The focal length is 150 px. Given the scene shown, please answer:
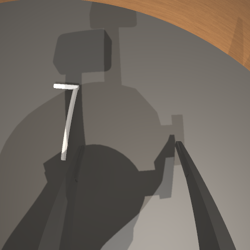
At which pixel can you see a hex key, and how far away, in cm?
(68,116), 13.9 cm

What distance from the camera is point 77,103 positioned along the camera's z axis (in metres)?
0.145

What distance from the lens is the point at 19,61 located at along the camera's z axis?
15.3 cm

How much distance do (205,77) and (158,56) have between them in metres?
0.062

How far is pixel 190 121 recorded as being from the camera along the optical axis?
0.142m

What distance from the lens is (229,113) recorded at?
143 millimetres

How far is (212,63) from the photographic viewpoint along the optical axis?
0.492ft

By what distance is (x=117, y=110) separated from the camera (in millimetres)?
144

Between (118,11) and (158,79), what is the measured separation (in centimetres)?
11.8

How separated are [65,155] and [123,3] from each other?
65.13 inches

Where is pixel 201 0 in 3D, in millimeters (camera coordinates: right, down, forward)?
(968, -1603, 1190)

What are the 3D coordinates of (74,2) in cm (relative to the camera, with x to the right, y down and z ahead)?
(-8.2, -19.4, 16.4)

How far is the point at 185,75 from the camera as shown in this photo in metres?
0.148

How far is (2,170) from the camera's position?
0.448ft
